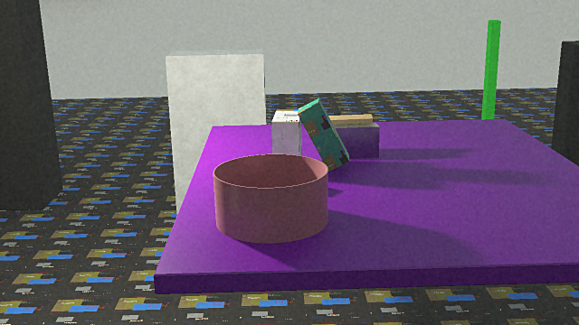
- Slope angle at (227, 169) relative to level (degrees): 90
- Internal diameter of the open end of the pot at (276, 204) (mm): 174
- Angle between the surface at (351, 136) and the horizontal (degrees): 90
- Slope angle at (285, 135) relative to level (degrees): 90
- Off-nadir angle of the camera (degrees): 73
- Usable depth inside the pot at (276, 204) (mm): 82
